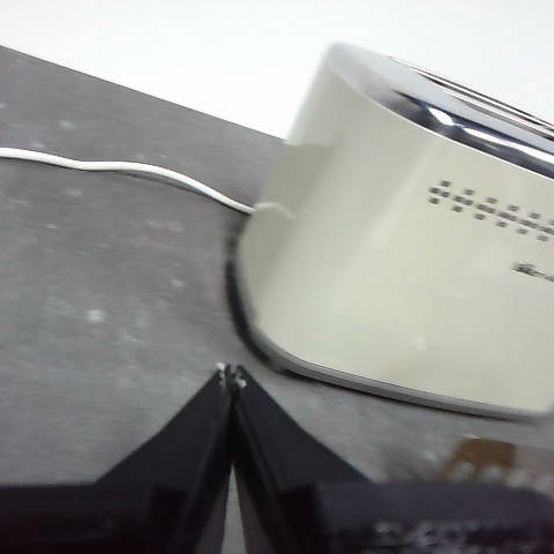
From the wrist camera, does the toaster seen at column 413, row 264 show up left or right of the gripper?
Options: left | right
Answer:
right
What is the forward (approach-axis) distance from the jaw tips to the toaster seen at column 413, row 264?
Options: 9.4 cm | 14.5 cm | 6.0 cm
Answer:
14.5 cm
